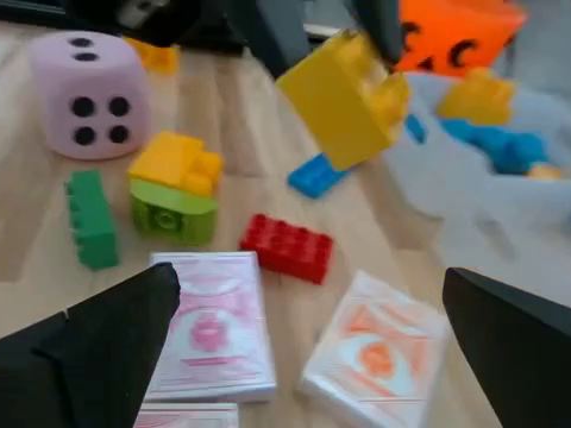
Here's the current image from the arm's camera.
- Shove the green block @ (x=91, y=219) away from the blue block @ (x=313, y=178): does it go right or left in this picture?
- left
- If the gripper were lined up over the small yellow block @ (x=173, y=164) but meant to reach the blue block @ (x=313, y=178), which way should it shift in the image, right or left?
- right
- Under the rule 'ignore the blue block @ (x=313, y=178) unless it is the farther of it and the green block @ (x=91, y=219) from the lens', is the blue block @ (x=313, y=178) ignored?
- no
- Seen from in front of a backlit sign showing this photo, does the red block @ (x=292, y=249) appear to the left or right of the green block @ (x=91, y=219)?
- right
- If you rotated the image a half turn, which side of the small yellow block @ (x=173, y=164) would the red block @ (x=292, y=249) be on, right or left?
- left
